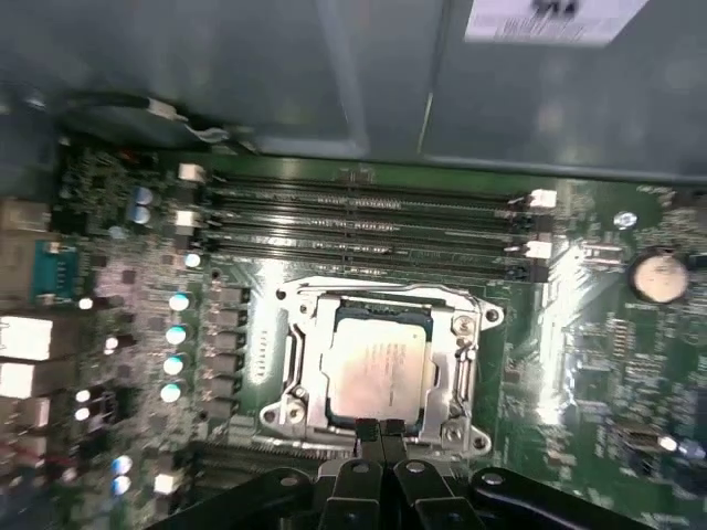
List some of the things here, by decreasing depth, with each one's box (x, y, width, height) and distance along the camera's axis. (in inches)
- cylindrical capacitor: [78, 296, 46, 14]; 8.1 in
- black memory slot: [210, 172, 316, 39]; 7.8 in
- cylindrical capacitor: [135, 187, 19, 18]; 7.8 in
- cylindrical capacitor: [112, 475, 19, 22]; 7.8 in
- cylindrical capacitor: [131, 205, 20, 20]; 7.8 in
- cylindrical capacitor: [112, 455, 21, 20]; 7.8 in
- cylindrical capacitor: [105, 333, 32, 17]; 7.7 in
- cylindrical capacitor: [169, 293, 21, 18]; 7.7 in
- cylindrical capacitor: [166, 325, 22, 21]; 7.7 in
- cylindrical capacitor: [184, 253, 17, 15]; 7.7 in
- cylindrical capacitor: [162, 354, 22, 21]; 7.7 in
- cylindrical capacitor: [160, 382, 22, 21]; 7.7 in
- green motherboard: [31, 147, 676, 382]; 7.4 in
- metal CPU socket bracket: [260, 276, 244, 180]; 7.3 in

